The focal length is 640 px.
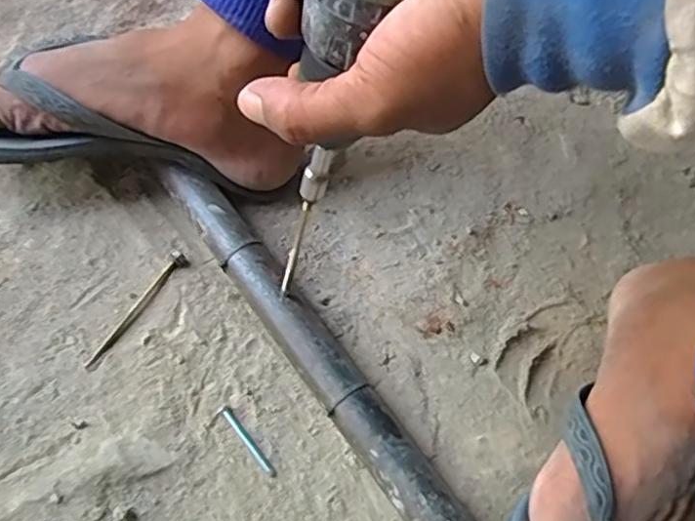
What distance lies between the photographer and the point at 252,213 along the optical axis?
1.525 ft

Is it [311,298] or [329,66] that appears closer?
[329,66]

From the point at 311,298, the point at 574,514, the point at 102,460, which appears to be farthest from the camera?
the point at 311,298

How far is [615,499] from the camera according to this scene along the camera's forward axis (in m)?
0.323

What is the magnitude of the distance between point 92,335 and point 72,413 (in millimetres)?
51

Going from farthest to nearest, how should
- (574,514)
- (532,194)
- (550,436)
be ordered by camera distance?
(532,194), (550,436), (574,514)

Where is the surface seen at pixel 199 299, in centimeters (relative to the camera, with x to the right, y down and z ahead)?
(-9.8, 2.6, 42.1)

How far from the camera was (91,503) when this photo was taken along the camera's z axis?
352 mm

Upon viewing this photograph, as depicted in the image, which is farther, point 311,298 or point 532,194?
point 532,194

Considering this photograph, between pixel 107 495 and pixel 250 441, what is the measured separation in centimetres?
8.4

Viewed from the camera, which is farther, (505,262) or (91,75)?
(505,262)

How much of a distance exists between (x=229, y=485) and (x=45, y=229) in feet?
0.722

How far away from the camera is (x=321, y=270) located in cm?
44.4

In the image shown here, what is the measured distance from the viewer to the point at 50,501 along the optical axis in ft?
1.153

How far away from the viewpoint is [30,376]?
0.391 meters

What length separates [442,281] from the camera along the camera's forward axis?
441 mm

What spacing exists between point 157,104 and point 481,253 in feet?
0.793

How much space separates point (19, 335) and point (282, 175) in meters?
0.202

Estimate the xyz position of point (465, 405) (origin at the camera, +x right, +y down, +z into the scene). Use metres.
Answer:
(0.073, 0.090, 0.397)

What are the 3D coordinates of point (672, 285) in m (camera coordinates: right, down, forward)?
(0.188, 0.014, 0.374)

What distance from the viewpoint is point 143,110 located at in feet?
1.298

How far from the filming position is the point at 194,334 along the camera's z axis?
0.408m

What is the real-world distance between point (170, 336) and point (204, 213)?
8.4 centimetres
